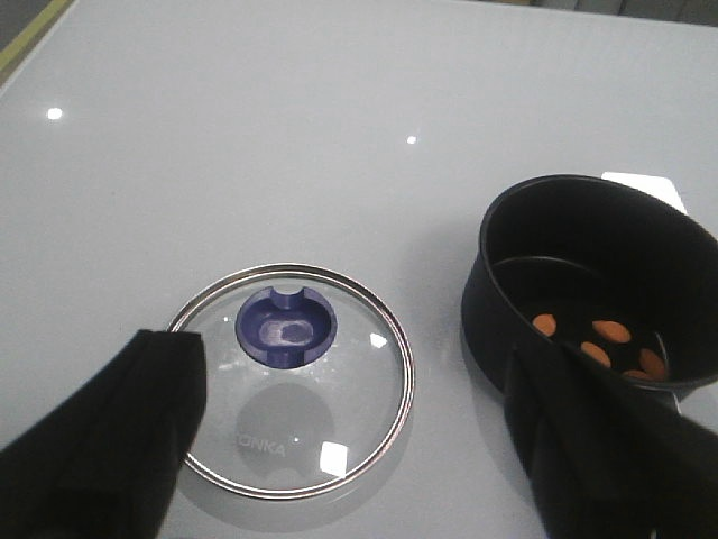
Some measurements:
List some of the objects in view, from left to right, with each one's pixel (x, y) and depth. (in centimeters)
- glass pot lid: [311, 375]; 37.2 cm
- orange almond: [546, 323]; 41.3 cm
- black pot: [557, 255]; 45.3 cm
- orange almond: [596, 352]; 39.1 cm
- orange almond: [614, 331]; 40.9 cm
- orange almond: [651, 363]; 38.7 cm

